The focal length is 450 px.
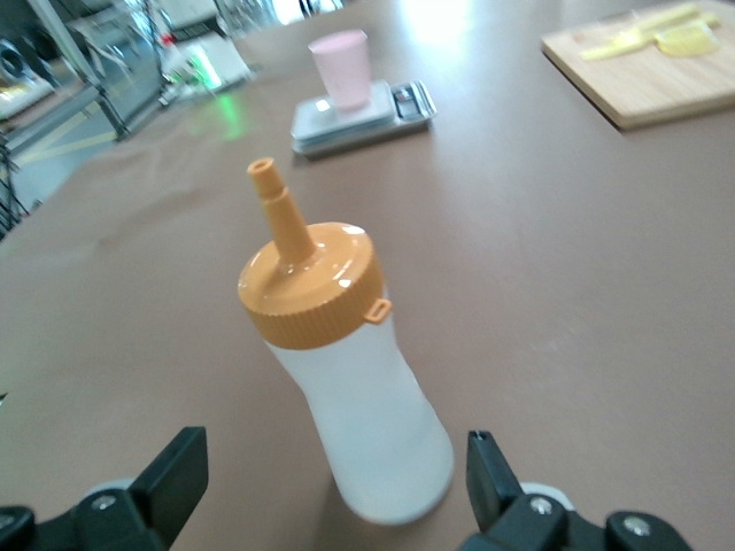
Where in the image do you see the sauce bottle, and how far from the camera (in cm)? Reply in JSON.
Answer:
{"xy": [345, 379], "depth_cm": 16.9}

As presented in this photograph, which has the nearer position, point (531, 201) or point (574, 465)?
point (574, 465)

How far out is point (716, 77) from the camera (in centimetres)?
48.2

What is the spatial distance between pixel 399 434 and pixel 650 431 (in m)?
0.148

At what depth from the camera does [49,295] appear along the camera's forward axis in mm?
522

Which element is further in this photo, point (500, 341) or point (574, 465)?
point (500, 341)

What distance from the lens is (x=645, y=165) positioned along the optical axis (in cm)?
42.2

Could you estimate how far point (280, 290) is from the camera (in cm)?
15.1

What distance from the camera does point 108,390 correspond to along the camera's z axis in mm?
373

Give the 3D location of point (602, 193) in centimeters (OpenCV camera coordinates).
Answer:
(21.4, -7.8, 40.7)

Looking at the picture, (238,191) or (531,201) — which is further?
(238,191)

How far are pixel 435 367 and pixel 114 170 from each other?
2.514 ft

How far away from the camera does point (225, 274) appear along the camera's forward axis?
460 millimetres

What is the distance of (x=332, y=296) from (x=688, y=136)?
0.469 meters

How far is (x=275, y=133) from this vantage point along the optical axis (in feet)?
2.455

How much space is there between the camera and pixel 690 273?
0.313 metres

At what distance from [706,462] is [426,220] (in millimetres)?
291

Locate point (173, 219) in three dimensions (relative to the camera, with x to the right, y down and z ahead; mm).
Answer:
(-262, -77, 591)
